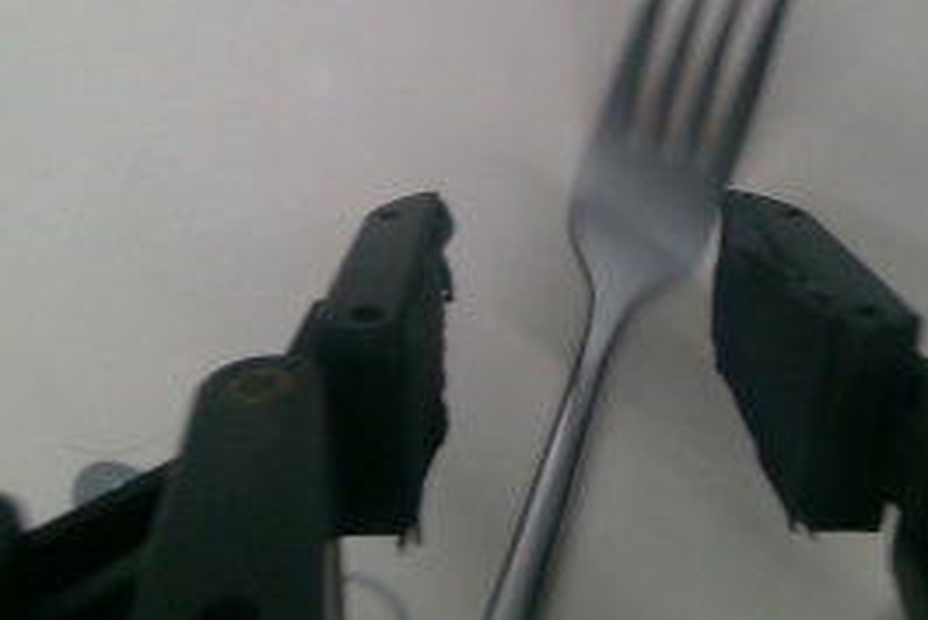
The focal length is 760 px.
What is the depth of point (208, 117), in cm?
14.1
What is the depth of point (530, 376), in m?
0.132
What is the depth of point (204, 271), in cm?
14.0
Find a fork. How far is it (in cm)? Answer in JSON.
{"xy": [674, 110], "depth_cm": 13.0}
